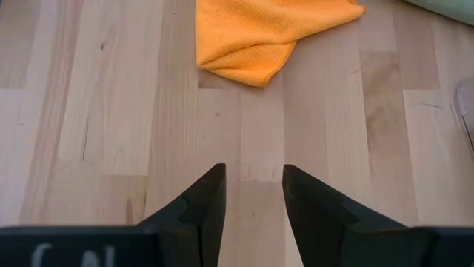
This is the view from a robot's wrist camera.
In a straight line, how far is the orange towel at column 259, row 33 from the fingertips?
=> around 210 mm
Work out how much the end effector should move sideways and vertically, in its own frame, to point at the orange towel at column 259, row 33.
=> 14 mm right, then 65 mm up
